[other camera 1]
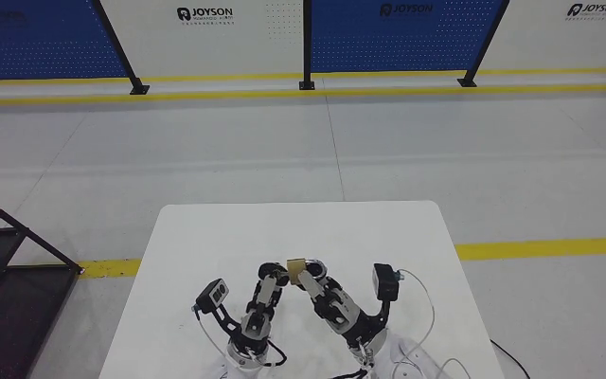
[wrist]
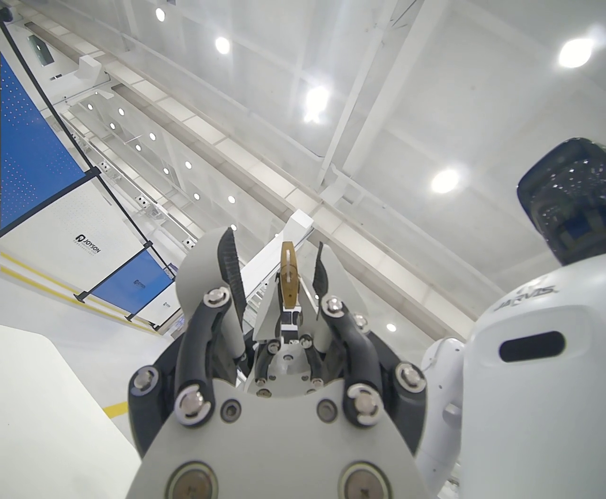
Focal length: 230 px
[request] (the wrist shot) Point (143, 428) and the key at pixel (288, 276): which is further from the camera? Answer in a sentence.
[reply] Between point (143, 428) and the key at pixel (288, 276), the more distant from the lens is the key at pixel (288, 276).
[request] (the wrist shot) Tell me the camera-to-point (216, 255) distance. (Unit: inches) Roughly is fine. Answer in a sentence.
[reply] Relative to the camera, point (216, 255) sits at a depth of 4 inches.
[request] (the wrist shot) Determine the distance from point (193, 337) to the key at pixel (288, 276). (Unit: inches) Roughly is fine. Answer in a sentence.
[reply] In the real scene, point (193, 337) and the key at pixel (288, 276) are separated by 3 inches, point to point.
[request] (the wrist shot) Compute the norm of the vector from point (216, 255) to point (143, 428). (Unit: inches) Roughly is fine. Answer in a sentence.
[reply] Going straight from point (216, 255) to point (143, 428) covers 3 inches.
